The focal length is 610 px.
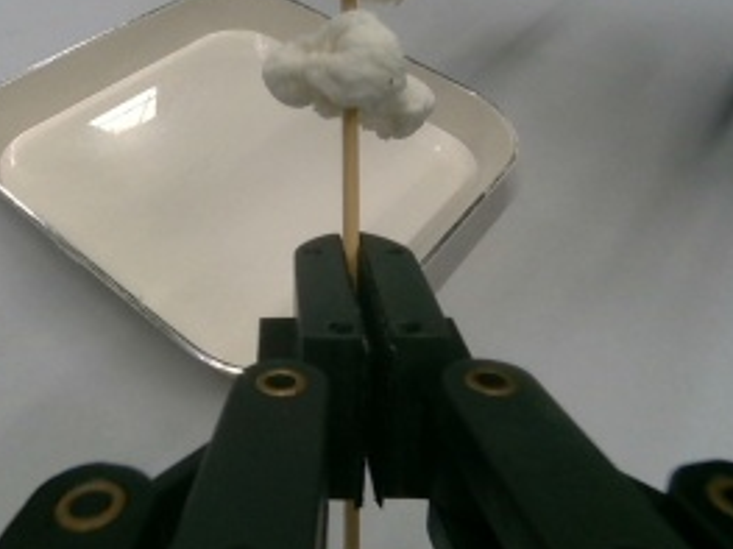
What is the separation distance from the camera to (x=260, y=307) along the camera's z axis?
177 mm

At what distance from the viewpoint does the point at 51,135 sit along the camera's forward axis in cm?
20.1

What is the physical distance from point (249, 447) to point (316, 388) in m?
0.012

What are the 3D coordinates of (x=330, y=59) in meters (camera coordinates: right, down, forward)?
(-0.005, -0.029, 0.080)

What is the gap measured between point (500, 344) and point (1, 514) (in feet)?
0.461

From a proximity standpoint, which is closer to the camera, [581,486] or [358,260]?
[581,486]

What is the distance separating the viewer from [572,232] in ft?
0.737

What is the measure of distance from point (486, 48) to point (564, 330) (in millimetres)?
157

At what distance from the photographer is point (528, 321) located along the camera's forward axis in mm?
196

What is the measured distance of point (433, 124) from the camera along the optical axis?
0.798 feet

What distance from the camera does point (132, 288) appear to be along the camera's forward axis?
171 millimetres

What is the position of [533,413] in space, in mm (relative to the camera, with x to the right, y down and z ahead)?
(17, 14, 65)

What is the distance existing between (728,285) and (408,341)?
0.618ft

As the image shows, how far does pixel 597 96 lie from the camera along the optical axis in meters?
0.283

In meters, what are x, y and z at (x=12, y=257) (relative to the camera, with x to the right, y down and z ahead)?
(-0.107, -0.005, 0.171)

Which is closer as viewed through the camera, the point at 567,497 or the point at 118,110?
the point at 567,497

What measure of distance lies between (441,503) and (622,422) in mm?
126

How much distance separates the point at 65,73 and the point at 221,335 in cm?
11.9

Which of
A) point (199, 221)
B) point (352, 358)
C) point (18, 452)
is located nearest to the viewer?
point (352, 358)

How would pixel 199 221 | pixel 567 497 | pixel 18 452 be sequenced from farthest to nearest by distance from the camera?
pixel 199 221, pixel 18 452, pixel 567 497

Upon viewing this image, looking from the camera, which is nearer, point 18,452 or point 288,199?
point 18,452

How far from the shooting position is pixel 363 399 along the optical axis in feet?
0.260

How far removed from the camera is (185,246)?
18.4 centimetres
